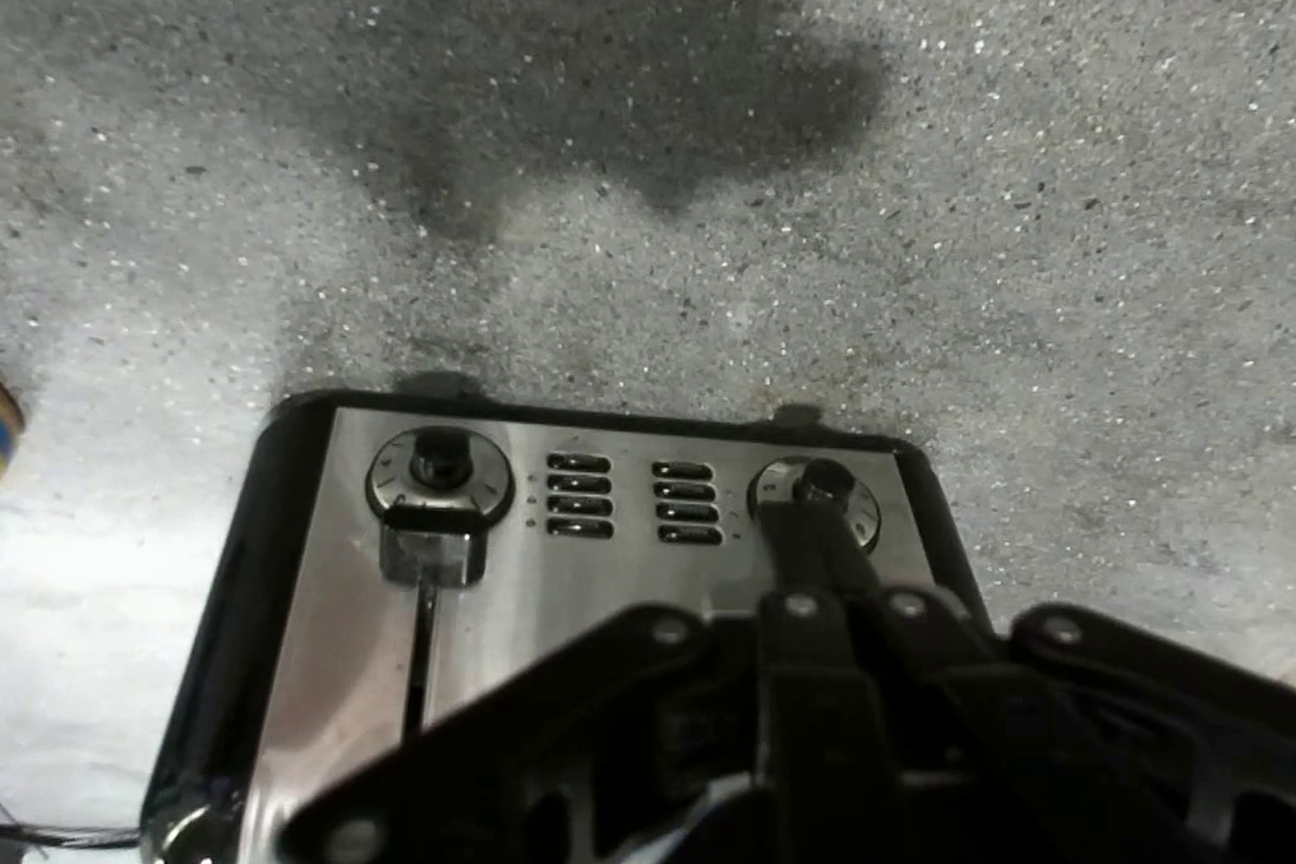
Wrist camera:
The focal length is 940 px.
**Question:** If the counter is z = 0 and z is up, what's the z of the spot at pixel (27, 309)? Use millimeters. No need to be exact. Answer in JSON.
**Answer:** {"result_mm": 0}

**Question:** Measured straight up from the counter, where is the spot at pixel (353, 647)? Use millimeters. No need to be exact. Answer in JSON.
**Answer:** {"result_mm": 117}

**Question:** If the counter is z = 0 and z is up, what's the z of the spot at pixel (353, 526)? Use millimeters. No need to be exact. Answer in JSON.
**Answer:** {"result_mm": 72}

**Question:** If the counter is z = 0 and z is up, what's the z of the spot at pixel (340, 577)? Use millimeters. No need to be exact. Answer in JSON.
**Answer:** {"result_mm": 92}

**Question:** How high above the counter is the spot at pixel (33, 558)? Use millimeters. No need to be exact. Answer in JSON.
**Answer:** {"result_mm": 0}

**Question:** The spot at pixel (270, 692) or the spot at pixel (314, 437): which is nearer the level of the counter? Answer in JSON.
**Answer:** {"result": "spot at pixel (314, 437)"}

